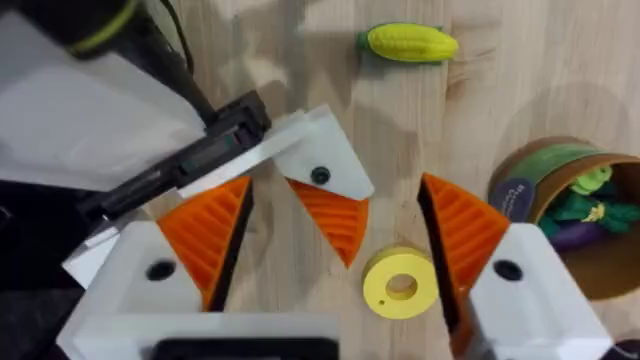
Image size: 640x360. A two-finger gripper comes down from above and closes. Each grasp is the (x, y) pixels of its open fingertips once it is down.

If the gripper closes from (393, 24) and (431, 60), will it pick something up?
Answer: No

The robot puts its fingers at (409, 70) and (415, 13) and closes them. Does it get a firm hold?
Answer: Yes

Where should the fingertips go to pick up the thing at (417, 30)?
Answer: [[400, 71], [407, 10]]

